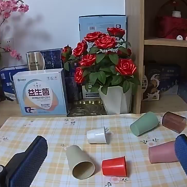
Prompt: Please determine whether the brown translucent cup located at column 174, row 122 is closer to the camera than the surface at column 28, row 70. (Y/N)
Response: Y.

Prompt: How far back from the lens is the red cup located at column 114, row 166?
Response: 40.7 centimetres.

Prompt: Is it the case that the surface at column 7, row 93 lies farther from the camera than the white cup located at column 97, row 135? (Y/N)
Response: Y.

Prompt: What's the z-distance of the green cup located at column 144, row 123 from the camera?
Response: 58.8 centimetres.

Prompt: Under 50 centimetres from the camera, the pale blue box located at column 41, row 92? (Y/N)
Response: N.

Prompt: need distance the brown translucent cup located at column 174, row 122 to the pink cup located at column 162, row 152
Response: 20.7 centimetres.

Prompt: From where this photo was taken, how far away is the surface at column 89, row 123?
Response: 70.3 centimetres.

